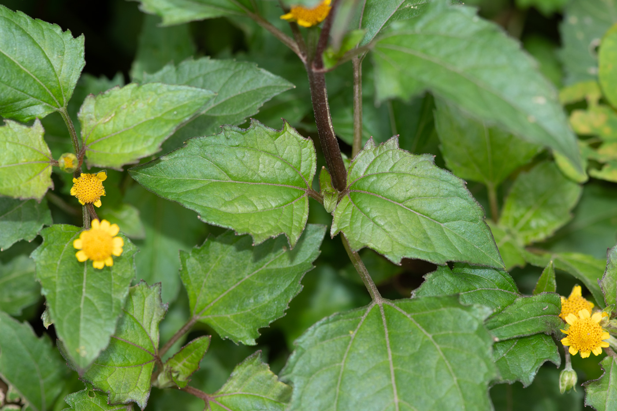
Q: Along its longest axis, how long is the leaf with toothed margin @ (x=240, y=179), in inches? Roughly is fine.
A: 2 inches
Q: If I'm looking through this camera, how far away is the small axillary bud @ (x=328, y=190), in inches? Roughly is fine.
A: 8 inches
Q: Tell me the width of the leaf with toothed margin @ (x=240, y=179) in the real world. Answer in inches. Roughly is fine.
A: 1 inch
